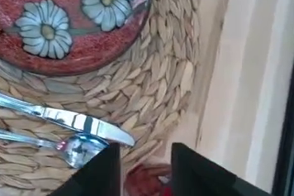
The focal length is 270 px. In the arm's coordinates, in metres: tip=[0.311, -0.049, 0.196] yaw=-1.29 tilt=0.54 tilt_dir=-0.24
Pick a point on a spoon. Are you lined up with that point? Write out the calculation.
Spoon: at (80, 150)
Where the gripper would land: (85, 146)
Offset right in the picture ≈ -0.005 m
Offset up in the picture ≈ -0.005 m
Picture right, in the arm's axes = (cos(yaw), sin(yaw)) = (cos(-1.29), sin(-1.29)) = (0.277, -0.961)
Picture up, in the arm's axes = (-sin(yaw), cos(yaw)) = (0.961, 0.277)
Move = offset right · picture right + offset up · picture up = -0.005 · (0.277, -0.961) + (-0.005) · (0.961, 0.277) = (-0.006, 0.003) m
Goal = tip + move = (0.311, -0.049) + (-0.006, 0.003) = (0.305, -0.046) m
Length of the move = √((-0.006)² + 0.003²) = 0.007 m
Lined up (within 0.02 m)? 0.007 < 0.02, so yes
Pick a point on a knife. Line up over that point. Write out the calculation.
Knife: at (33, 110)
Where the gripper would land: (85, 146)
Offset right in the picture ≈ -0.052 m
Offset up in the picture ≈ 0.037 m
Picture right, in the arm's axes = (cos(yaw), sin(yaw)) = (cos(-1.29), sin(-1.29)) = (0.277, -0.961)
Picture up, in the arm's axes = (-sin(yaw), cos(yaw)) = (0.961, 0.277)
Move = offset right · picture right + offset up · picture up = -0.052 · (0.277, -0.961) + 0.037 · (0.961, 0.277) = (0.021, 0.060) m
Goal = tip + move = (0.311, -0.049) + (0.021, 0.060) = (0.332, 0.011) m
Length of the move = √(0.021² + 0.060²) = 0.064 m
Lined up before moving (within 0.02 m)? 0.064 ≥ 0.02, so no
